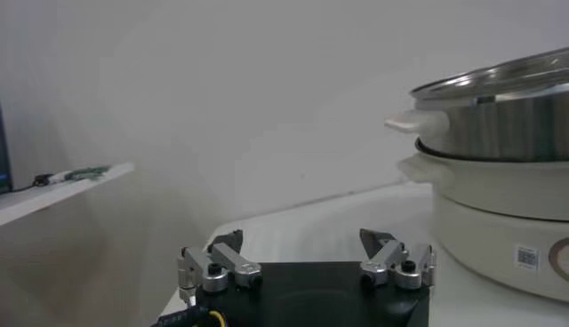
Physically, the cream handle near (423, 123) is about 7.7 cm in length.
